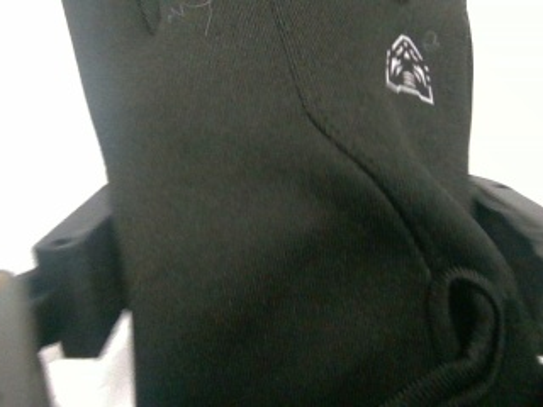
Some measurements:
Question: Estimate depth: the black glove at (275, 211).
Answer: I'd say 7.1 centimeters.

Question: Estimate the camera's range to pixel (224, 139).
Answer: The depth is 7.3 centimeters.

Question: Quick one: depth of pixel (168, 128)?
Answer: Approximately 7.5 centimeters.

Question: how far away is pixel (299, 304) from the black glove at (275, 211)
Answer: About 1.8 centimeters, straight-line.

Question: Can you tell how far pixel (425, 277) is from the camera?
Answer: About 6.9 centimeters.

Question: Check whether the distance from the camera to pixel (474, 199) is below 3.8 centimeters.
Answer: no

